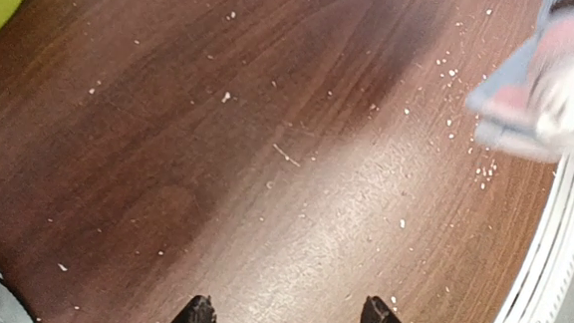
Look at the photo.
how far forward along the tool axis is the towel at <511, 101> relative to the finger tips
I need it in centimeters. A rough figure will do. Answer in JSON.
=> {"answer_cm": 4}
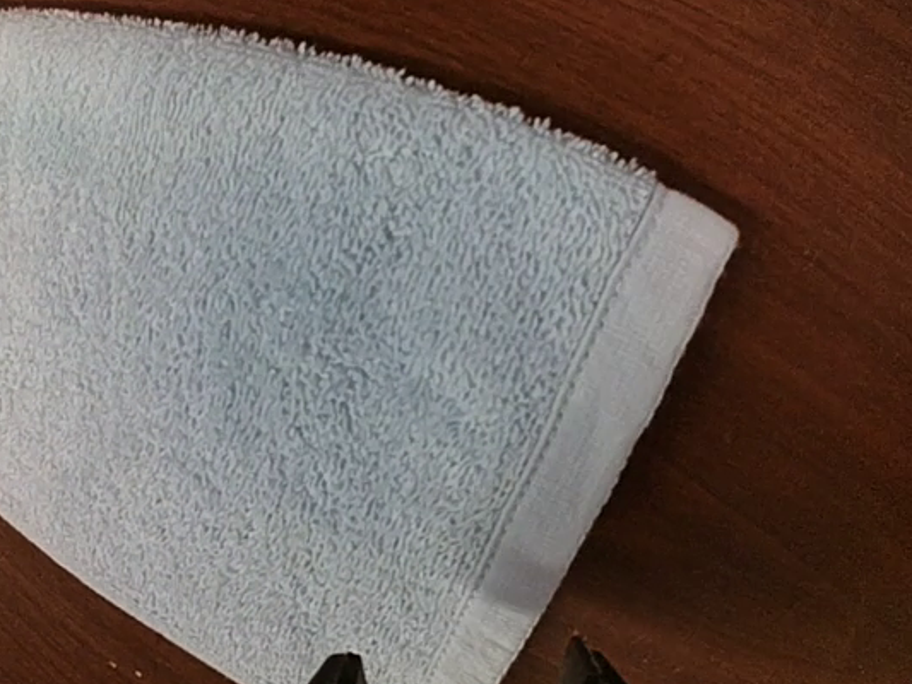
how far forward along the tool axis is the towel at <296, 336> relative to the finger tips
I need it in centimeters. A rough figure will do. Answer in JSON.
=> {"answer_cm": 5}
